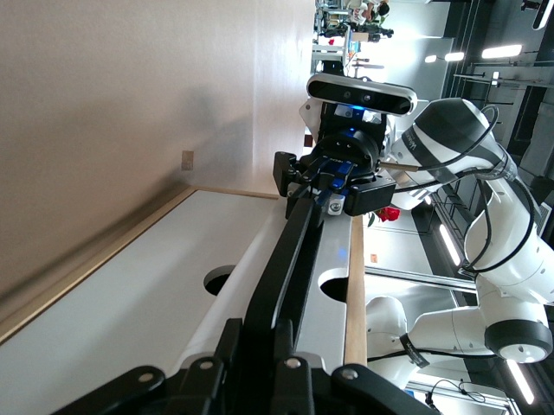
[request] camera to the point at (x=52, y=294) distance pls
[reply] approximately 0.214 meters
[request] Camera distance of the white drawer fronts at (x=172, y=294)?
[reply] approximately 0.225 meters
[request] How much distance separates the camera from the point at (x=499, y=254)?
[reply] approximately 0.510 meters
[request] Of the point at (x=162, y=175) and the point at (x=267, y=170), which one is farther from the camera?
[reply] the point at (x=267, y=170)
[request] What's the distance to the point at (x=71, y=103) from the camera position?
[reply] approximately 0.220 meters
[request] How far away does the point at (x=212, y=394) sit from the point where this was shot?
[reply] approximately 0.098 meters
[request] For this image, determine the depth of the point at (x=392, y=187).
[reply] approximately 0.332 meters
